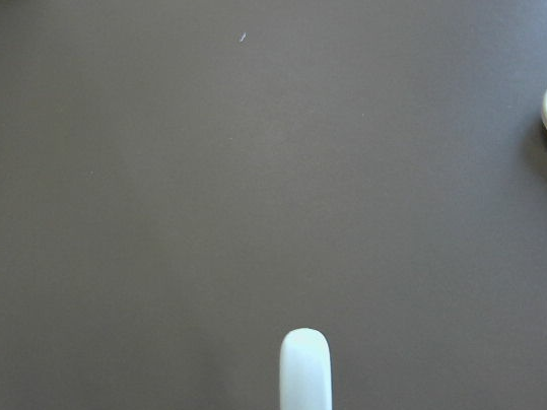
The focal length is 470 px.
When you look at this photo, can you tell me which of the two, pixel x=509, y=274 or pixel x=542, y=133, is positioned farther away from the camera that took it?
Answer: pixel x=542, y=133
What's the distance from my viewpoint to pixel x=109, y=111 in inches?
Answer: 14.2
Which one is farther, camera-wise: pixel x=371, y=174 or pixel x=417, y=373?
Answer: pixel x=371, y=174
